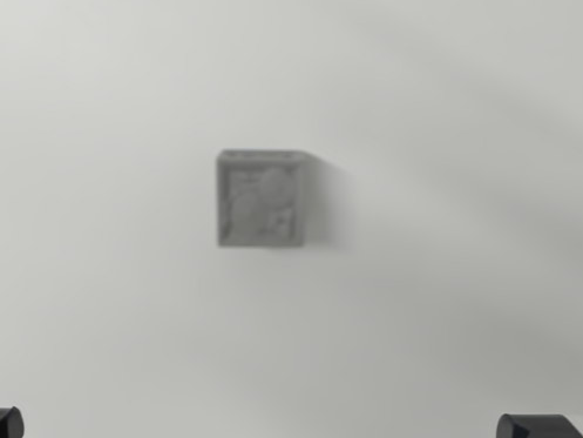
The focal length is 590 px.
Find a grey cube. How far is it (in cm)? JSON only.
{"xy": [261, 183], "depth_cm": 35.4}
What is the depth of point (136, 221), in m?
0.409
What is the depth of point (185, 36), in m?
0.377
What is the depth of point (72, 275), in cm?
41.9
